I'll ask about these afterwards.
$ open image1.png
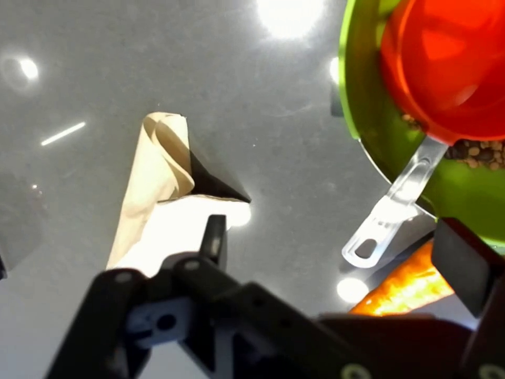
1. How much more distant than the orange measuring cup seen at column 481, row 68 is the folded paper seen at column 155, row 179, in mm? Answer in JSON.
{"estimate_mm": 96}
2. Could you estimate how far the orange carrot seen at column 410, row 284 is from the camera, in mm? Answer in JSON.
{"estimate_mm": 281}
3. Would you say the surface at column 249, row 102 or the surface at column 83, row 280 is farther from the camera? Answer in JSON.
{"estimate": "surface at column 83, row 280"}
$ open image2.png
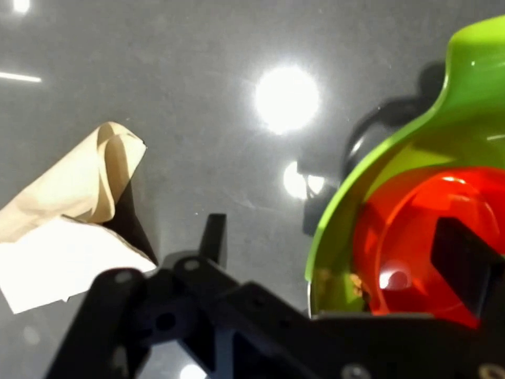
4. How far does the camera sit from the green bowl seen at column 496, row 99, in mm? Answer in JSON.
{"estimate_mm": 154}
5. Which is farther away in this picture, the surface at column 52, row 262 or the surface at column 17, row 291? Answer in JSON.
{"estimate": "surface at column 17, row 291"}
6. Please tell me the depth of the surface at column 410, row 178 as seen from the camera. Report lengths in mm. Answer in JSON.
{"estimate_mm": 203}
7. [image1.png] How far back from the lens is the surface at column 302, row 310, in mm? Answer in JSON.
{"estimate_mm": 385}
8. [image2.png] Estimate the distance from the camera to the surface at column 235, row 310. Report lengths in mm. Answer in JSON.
{"estimate_mm": 89}
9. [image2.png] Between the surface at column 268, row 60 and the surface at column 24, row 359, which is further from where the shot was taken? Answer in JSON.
{"estimate": "surface at column 24, row 359"}
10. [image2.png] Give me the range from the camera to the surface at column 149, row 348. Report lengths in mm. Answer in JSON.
{"estimate_mm": 114}
